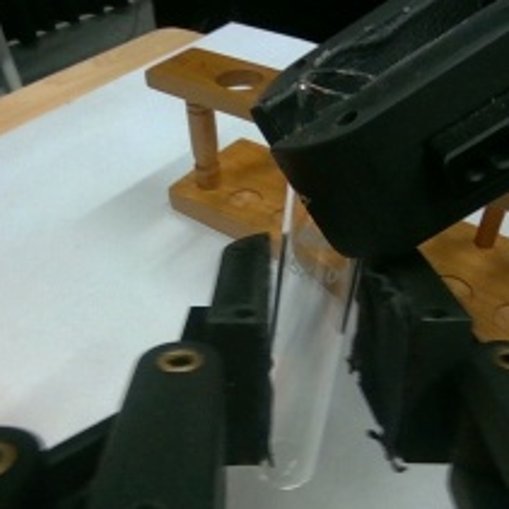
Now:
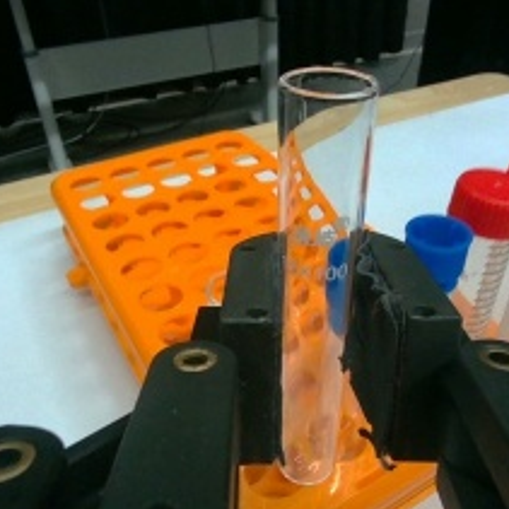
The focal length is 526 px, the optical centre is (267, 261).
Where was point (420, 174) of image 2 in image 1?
[33, 196]
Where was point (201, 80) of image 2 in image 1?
out of view
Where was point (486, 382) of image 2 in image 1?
on the gripper
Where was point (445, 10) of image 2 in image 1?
out of view
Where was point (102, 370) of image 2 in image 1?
out of view
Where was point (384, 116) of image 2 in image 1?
[28, 112]
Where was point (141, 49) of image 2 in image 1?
out of view
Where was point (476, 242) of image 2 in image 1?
out of view
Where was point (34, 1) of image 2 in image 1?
out of view
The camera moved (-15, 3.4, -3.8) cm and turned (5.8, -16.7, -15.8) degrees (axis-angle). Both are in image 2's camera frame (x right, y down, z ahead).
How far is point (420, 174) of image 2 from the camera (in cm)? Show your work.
Match in image 1: (33, 196)
Lens distortion: small
Corrected for the turn = (33, 196) rotated by (-5.8, 16.7, 15.8) degrees = (216, 216)
Shift in x = 216 - 420 = -204 px
Pixels from centre = 216 - 267 = -51 px
Depth = (focal length × move right - pixels from centre × move ahead) / shift = (526 × (-15) - (-51) × (-3.8)) / (-204) = (-7890 - 193.8) / (-204) = -8083.8 / (-204) = 39.6 cm
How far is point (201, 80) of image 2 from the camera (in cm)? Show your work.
Match in image 1: out of view, so can't triangulate
Depth ≈ 218.3 cm
